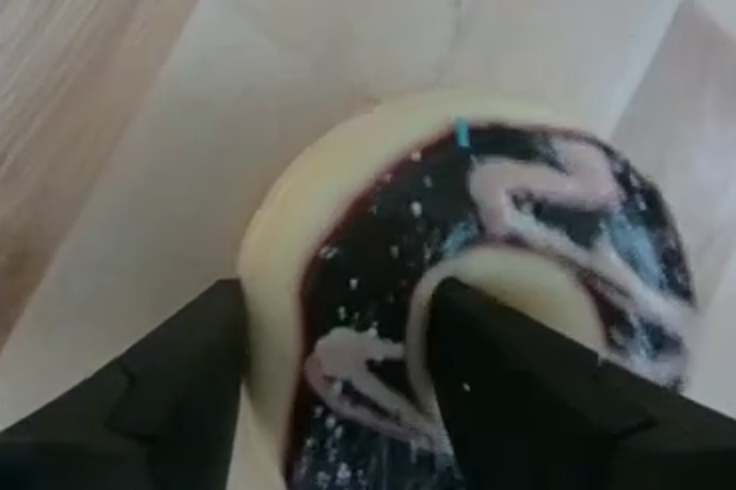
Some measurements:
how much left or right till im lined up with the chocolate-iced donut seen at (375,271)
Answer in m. 0.003 to the right
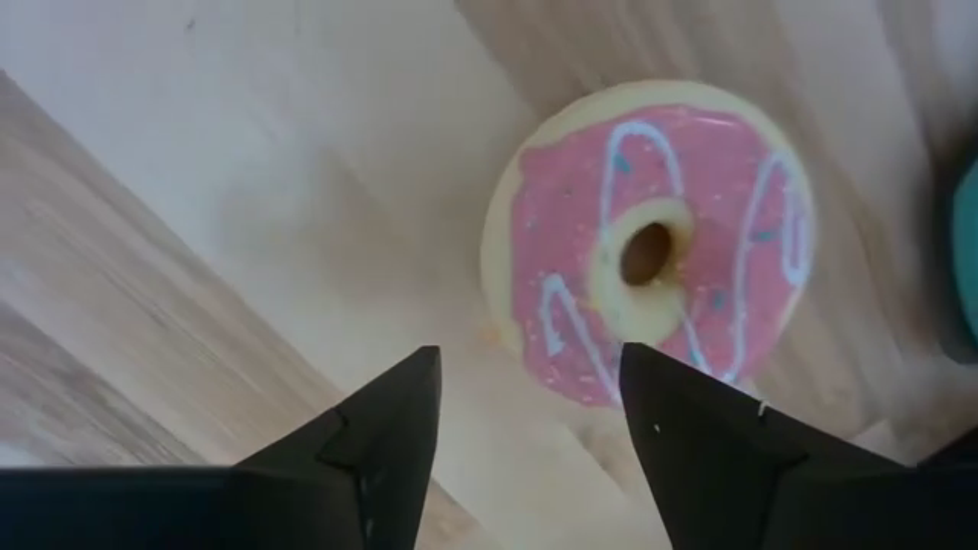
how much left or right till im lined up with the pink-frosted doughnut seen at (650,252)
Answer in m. 0.033 to the right
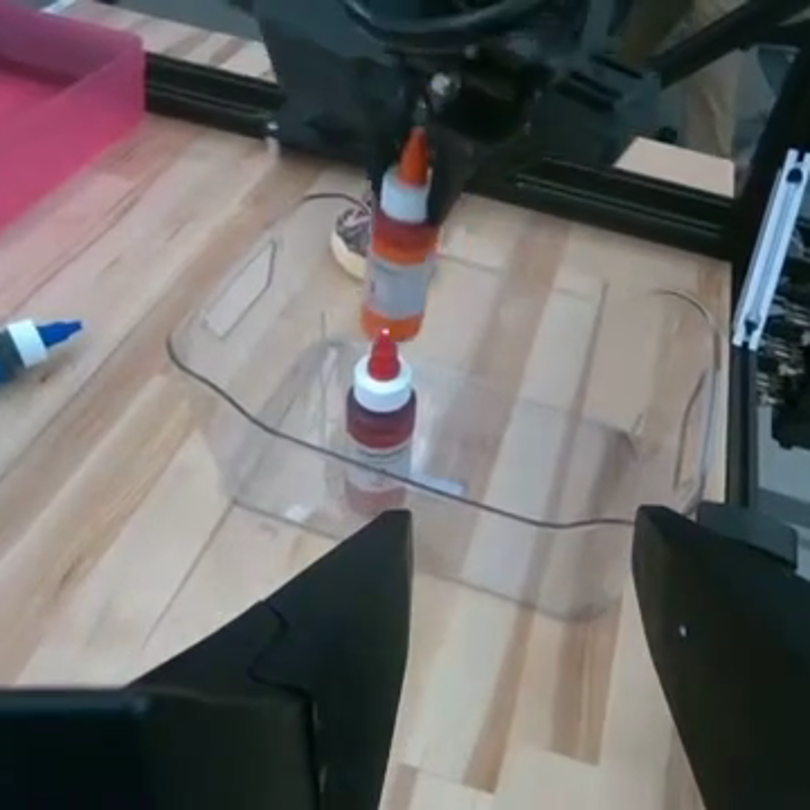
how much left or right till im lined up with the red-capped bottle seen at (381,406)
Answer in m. 0.051 to the left
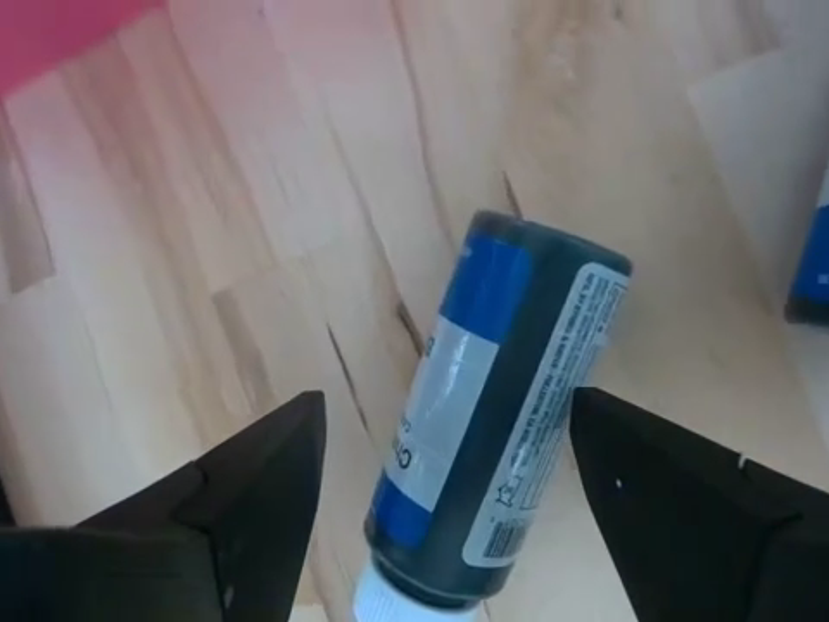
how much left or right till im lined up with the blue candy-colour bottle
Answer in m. 0.007 to the right
